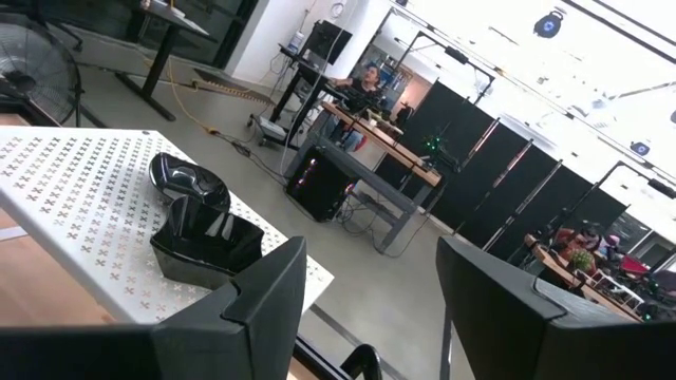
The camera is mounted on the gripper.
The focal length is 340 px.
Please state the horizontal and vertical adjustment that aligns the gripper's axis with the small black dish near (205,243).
left: 144 millimetres / down: 107 millimetres
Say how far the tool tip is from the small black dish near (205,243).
approximately 264 millimetres
